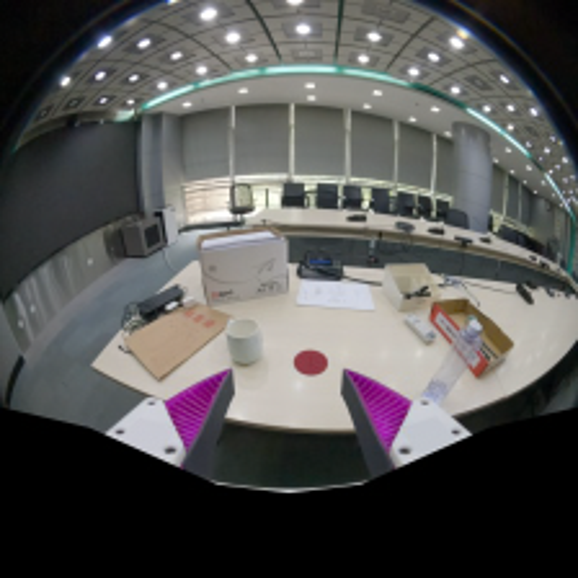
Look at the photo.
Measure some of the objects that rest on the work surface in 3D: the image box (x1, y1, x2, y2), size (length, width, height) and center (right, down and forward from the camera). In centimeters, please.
1. white mug: [227, 320, 263, 364]; [8.8, 8.4, 9.9]; [-11.1, 14.2, 57.1] cm

